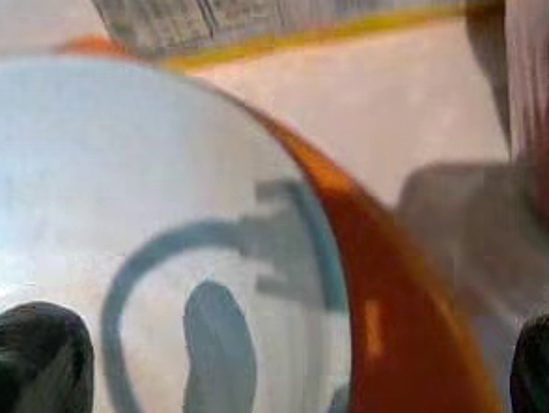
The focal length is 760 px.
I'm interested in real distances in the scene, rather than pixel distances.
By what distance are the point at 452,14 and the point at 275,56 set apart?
0.195 ft

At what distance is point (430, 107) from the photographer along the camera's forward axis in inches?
9.28

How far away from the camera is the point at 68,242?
180 millimetres

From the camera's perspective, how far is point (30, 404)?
2.97 inches

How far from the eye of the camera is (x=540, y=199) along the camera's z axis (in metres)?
0.197

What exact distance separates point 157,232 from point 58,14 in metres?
0.174

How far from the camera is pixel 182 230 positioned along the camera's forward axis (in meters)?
0.165

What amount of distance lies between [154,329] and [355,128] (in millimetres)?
96

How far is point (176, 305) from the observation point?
17.2 centimetres

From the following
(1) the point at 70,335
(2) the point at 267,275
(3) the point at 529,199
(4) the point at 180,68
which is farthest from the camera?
(4) the point at 180,68

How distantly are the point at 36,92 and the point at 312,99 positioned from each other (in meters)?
0.103

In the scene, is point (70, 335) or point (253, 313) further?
point (253, 313)

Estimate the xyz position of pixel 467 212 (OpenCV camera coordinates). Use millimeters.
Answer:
(52, 2, 208)

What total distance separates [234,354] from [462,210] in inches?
3.25

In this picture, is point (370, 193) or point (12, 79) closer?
point (12, 79)

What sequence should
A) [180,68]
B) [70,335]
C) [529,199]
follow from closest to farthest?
1. [70,335]
2. [529,199]
3. [180,68]

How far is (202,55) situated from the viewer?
268 millimetres

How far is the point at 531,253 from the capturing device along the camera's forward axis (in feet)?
0.646

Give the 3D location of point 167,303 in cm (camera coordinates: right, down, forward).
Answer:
(-2.5, 2.3, 17.3)

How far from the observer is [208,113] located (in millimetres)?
152

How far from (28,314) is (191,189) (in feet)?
0.229

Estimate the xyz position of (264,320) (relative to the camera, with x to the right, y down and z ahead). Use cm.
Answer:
(-0.2, 2.3, 15.0)

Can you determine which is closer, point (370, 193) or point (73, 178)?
point (73, 178)
